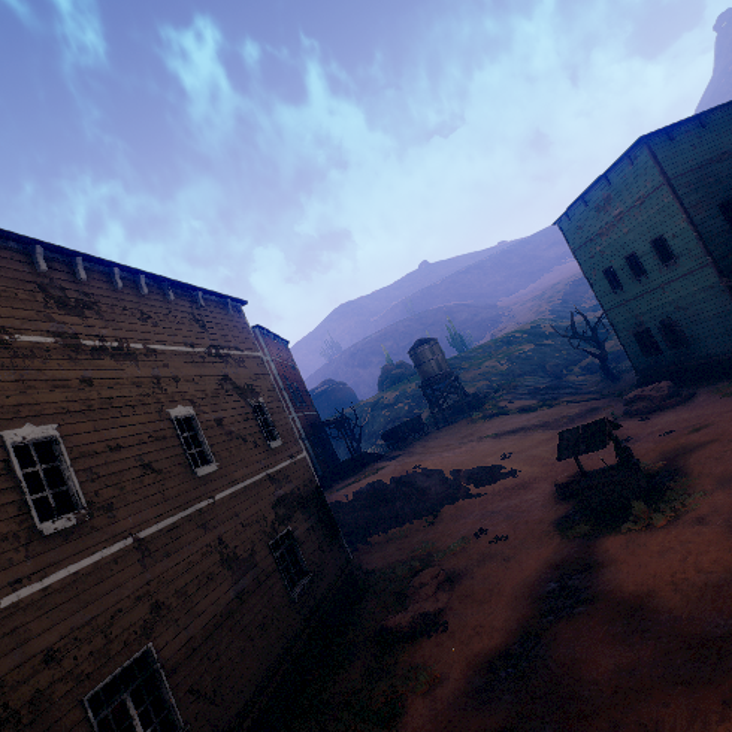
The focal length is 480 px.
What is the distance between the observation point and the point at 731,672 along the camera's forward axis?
252 inches

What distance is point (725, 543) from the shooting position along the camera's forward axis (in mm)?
9160

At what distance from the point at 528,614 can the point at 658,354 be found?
20.1 m

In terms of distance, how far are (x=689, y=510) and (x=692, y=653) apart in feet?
16.5

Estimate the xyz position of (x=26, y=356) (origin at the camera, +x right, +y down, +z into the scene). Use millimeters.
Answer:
(-5897, -170, 8457)

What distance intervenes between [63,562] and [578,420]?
23.5m

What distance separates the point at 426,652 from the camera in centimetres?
1062

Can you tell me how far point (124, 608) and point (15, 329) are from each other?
5.14 m

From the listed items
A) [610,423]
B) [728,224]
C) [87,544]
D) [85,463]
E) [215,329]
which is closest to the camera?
[87,544]

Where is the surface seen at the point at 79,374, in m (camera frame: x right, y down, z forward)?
(-5.53, 0.16, 9.40)

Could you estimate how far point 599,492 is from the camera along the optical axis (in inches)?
525

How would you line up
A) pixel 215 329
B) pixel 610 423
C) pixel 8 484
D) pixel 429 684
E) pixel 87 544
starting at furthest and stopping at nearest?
pixel 215 329 → pixel 610 423 → pixel 429 684 → pixel 87 544 → pixel 8 484

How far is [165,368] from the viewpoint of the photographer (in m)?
12.0

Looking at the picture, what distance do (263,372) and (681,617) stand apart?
13.5 m

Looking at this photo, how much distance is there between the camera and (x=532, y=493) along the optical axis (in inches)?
711

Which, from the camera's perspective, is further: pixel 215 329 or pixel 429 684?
pixel 215 329

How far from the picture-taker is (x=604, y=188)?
23.7 m

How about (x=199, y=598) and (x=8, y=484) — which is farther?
(x=199, y=598)

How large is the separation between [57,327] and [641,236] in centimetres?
2416

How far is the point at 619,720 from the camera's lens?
656 centimetres

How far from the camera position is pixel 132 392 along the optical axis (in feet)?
34.4

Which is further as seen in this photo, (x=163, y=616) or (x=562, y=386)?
(x=562, y=386)

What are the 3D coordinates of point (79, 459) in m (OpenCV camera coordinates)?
(-5.01, 1.64, 8.54)
